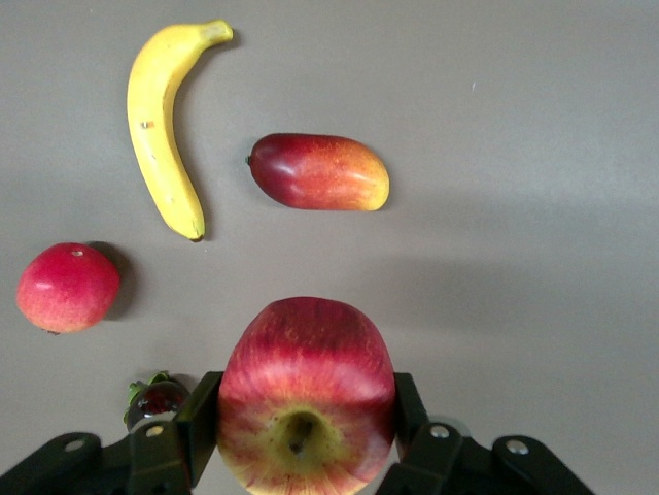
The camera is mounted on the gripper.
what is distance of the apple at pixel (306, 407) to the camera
13.2 centimeters

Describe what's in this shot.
A black gripper holds a red apple above a grey surface with a banana, a red-yellow oblong fruit, a pink-red round fruit and a small dark fruit with green leaves.

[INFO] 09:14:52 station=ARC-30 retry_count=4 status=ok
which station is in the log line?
ARC-30

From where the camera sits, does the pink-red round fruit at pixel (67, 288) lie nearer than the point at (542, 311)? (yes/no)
yes

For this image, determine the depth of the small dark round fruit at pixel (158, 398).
37.8 centimeters

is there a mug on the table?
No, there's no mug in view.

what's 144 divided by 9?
144 divided by 9 is 16.

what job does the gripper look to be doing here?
Picking up fruit

